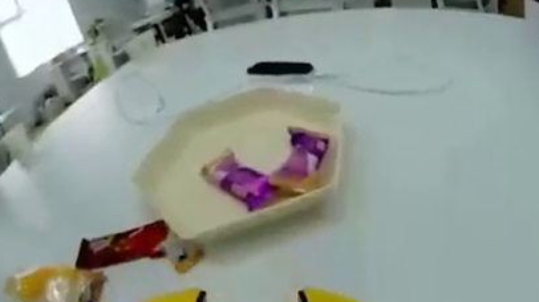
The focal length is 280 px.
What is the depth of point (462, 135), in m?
0.23
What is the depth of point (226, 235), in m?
0.20
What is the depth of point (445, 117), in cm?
25.7
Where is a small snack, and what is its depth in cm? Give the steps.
Position in the image: (243, 183)
Edges: (230, 193), (248, 167)
Apparent size = √((248 - 230)² + (193 - 167)²) = 32 px
Physical size ≈ 2.7 cm
Distance from the camera = focal length × physical size / apparent size = 280 × 2.7 / 32 = 23.6 cm
